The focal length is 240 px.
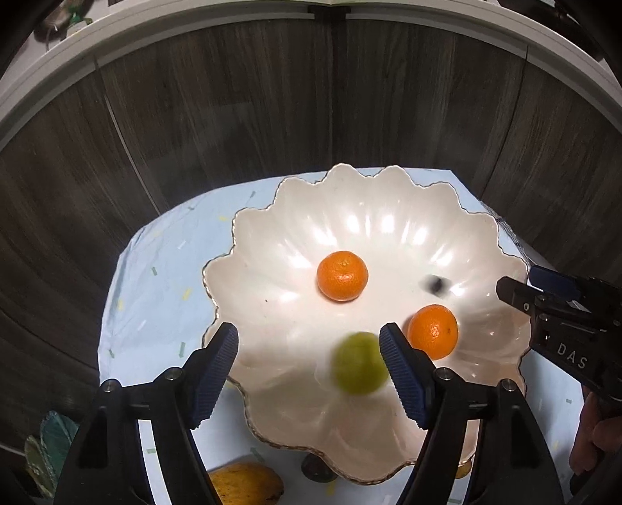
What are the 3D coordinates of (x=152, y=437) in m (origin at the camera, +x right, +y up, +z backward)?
(-0.145, -0.167, -0.132)

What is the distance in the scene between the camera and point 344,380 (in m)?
0.174

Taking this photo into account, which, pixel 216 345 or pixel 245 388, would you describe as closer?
pixel 216 345

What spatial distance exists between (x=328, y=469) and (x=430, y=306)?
0.150 metres

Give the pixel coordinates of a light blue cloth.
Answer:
[155, 280]

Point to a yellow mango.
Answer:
(245, 484)

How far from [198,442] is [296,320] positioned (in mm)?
146

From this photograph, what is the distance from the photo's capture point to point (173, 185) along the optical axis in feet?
1.154

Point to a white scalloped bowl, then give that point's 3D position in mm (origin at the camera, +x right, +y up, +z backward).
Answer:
[272,248], at (-37, 4, -229)

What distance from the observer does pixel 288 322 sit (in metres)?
0.206

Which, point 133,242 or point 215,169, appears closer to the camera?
point 133,242

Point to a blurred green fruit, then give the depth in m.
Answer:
(360,363), 0.179 m

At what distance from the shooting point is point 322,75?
42.4 cm

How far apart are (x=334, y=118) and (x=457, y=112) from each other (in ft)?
1.000

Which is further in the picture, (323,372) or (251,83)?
(251,83)

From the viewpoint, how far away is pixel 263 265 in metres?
0.220

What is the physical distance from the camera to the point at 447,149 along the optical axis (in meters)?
0.365

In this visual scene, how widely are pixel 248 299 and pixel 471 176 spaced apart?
0.426 metres

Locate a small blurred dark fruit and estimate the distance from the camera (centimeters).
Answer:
[436, 285], 22.5 centimeters

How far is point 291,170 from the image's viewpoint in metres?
0.542

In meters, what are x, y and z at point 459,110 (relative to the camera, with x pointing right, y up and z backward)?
(0.252, 0.245, -0.297)

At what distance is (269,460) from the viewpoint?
135mm
